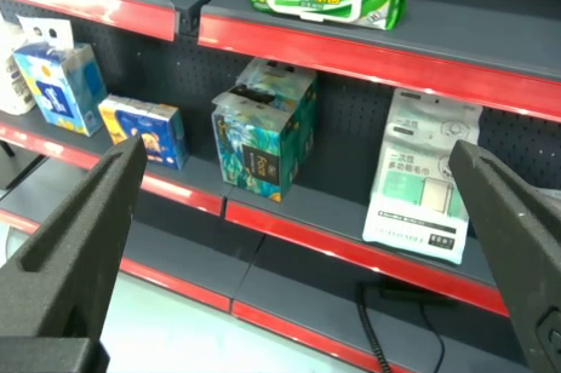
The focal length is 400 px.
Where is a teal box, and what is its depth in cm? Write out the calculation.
Position in the image: (59, 72)
Opposite edges: (49, 45), (91, 134)
Size in the image = sqrt((91 - 49)^2 + (134 - 45)^2) = 98 px
Real size ≈ 19.1 cm
Distance = focal length * real size / size in the image = 400 * 19.1 / 98 = 78.0 cm
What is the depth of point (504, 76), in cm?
41.4
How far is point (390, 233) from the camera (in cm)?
68.5
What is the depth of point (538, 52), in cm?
43.2
